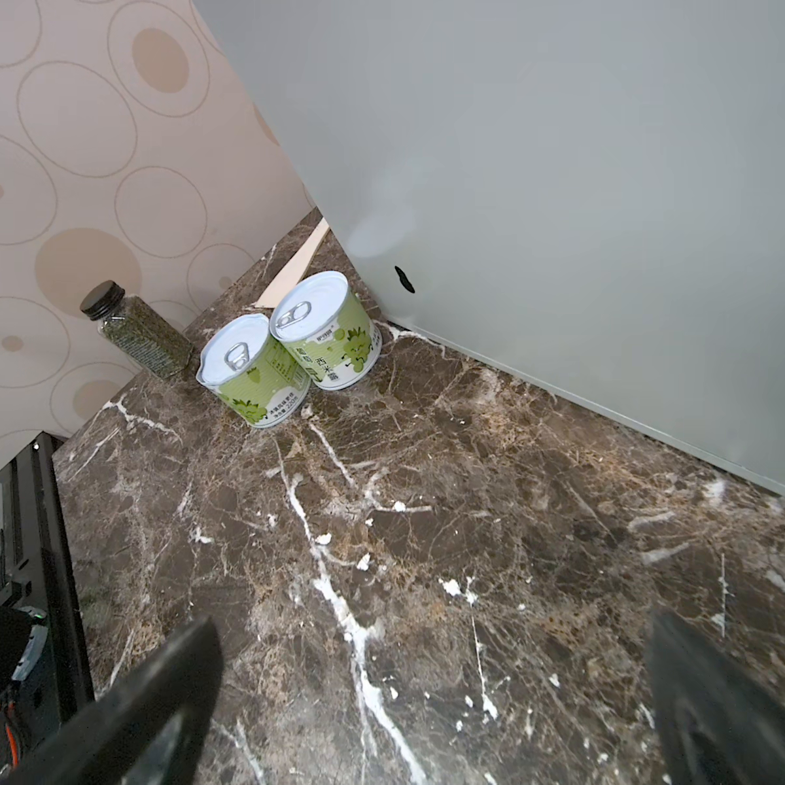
Side of the marble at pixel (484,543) with respect to the end effector: left or right?
right

In the direction the gripper is pointing, how far off is the marble?
about 13.0 centimeters

